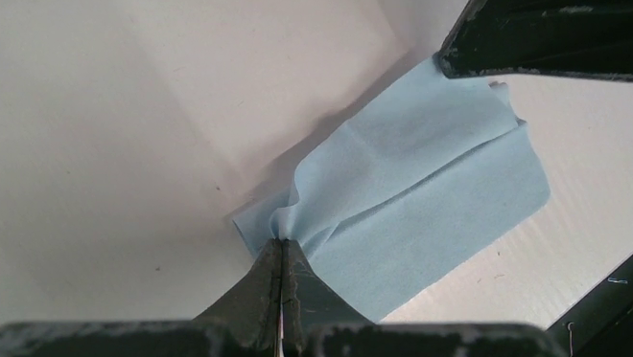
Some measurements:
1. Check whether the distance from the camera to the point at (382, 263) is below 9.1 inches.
yes
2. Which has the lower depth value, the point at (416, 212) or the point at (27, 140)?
point at (27, 140)
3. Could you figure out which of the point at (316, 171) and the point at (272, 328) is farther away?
point at (316, 171)
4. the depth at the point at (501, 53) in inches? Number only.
6.0
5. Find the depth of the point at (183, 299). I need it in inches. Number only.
5.9
